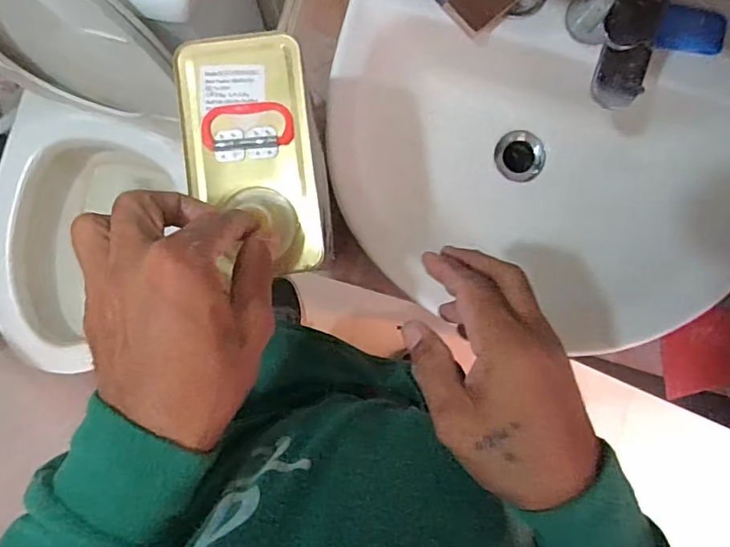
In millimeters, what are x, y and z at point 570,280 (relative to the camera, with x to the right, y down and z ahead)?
(228, 6, 593)

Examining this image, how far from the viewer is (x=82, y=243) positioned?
273mm

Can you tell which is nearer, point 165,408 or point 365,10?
point 165,408

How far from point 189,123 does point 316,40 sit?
30.7 centimetres

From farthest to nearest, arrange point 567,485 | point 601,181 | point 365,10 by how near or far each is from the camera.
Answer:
point 601,181 > point 365,10 > point 567,485

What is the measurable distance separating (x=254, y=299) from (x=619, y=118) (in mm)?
503

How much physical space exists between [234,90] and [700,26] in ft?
1.554

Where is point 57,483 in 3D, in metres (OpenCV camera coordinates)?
(-0.142, 0.096, 0.249)

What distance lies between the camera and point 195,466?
0.249 m

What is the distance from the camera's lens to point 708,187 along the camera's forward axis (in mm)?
553

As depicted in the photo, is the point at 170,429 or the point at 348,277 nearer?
the point at 170,429

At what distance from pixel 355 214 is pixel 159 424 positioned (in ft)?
1.034

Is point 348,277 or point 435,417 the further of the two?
point 348,277

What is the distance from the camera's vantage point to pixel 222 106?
0.352 metres

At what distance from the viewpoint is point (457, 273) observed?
0.326 metres

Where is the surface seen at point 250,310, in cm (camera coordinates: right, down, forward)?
(-6.0, 1.8, 27.4)

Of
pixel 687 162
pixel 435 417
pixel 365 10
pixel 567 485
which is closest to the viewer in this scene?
pixel 567 485

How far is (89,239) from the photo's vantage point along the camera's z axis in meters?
0.274

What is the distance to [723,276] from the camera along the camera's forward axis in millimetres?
540

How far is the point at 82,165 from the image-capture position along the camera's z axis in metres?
1.080

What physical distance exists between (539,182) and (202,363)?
0.525 metres

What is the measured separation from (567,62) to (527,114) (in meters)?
0.073

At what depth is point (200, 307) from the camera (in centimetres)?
24.5
